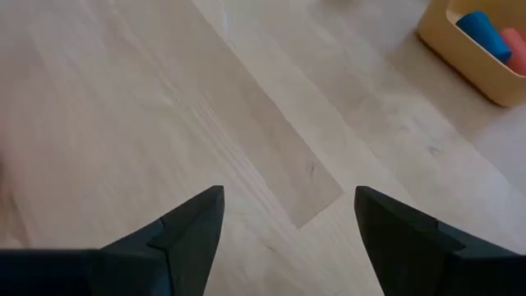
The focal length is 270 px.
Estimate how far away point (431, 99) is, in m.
0.265
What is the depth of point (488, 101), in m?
0.278
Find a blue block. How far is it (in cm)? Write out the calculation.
Position in the image: (475, 25)
Edge pixels: (466, 15), (510, 54)
Size in pixels = √((510 - 466)² + (54 - 15)²) = 59 px
Actual size ≈ 6.0 cm
Depth = focal length × actual size / size in pixels = 270 × 6.0 / 59 = 27.5 cm
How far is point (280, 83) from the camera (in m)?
0.240
